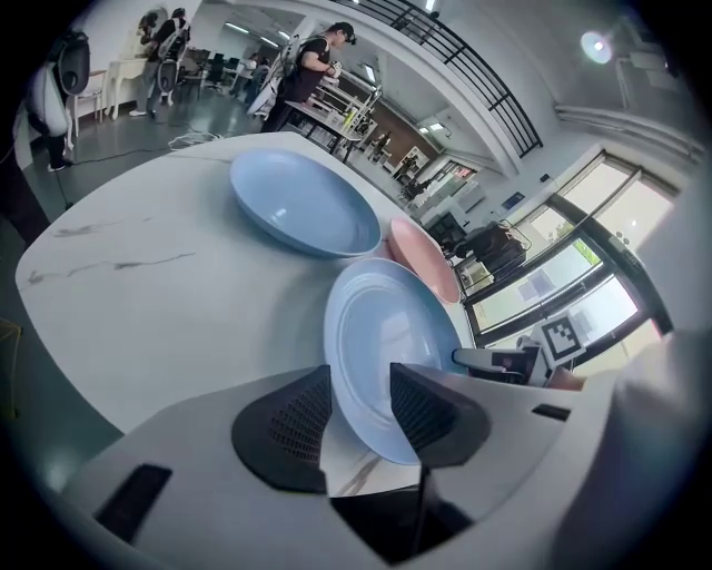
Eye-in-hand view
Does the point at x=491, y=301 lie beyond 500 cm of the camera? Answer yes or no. No.
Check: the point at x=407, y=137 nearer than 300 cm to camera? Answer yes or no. No.
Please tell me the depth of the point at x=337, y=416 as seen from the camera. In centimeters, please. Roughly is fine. It's about 13 cm away.
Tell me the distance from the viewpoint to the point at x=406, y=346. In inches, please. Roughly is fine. Roughly 9 in from the viewpoint.
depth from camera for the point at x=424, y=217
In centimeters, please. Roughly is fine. It's about 412 cm away.
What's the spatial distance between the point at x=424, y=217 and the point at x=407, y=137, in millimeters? Just about 2933 mm.
